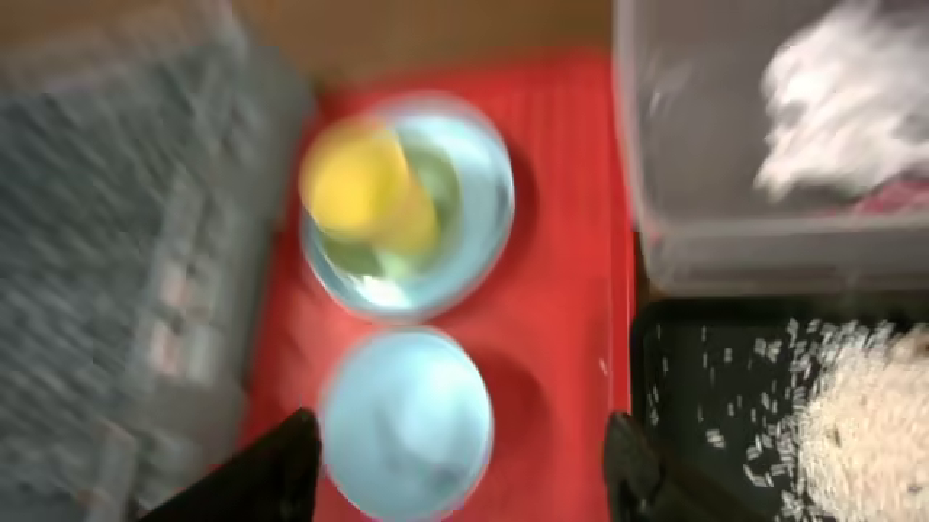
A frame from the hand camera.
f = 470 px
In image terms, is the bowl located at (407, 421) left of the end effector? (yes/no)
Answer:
Yes
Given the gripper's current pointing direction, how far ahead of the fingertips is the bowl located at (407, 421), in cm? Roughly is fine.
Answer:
19 cm
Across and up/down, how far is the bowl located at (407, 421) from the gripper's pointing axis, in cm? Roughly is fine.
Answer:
4 cm left, then 18 cm down
